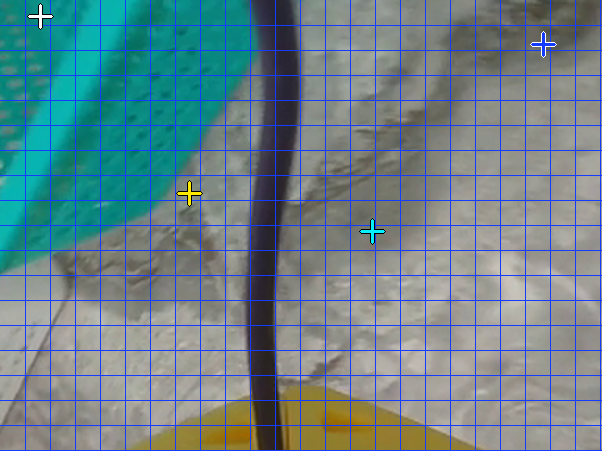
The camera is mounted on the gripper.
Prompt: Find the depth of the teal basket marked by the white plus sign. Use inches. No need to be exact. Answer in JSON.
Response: {"answer_in": 17}

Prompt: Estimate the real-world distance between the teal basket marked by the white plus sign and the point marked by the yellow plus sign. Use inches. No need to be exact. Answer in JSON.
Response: {"answer_in": 6}

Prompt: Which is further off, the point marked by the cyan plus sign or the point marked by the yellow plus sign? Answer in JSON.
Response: {"answer": "point marked by the yellow plus sign"}

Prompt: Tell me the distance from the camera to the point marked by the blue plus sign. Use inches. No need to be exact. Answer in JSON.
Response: {"answer_in": 9}

